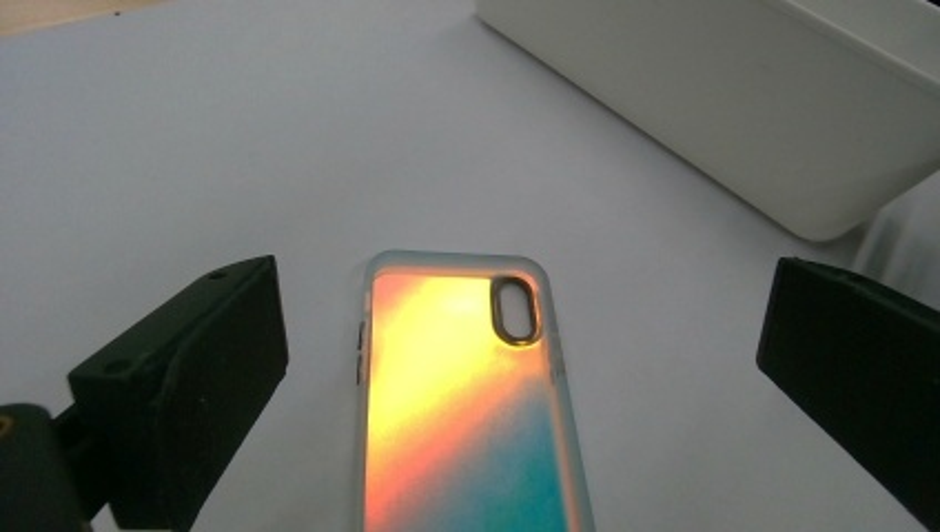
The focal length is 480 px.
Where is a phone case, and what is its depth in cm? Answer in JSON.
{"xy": [468, 440], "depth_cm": 16.5}
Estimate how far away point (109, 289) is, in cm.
16.9
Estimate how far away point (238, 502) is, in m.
0.141
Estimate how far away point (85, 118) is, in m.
0.211
